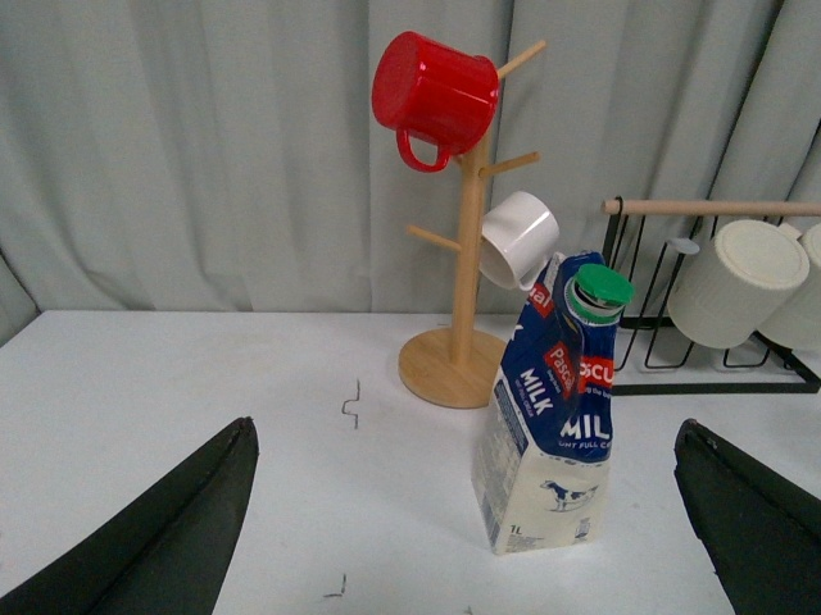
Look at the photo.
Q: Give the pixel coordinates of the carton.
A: (552, 423)
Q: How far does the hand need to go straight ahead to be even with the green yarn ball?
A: I don't see a green yarn ball.
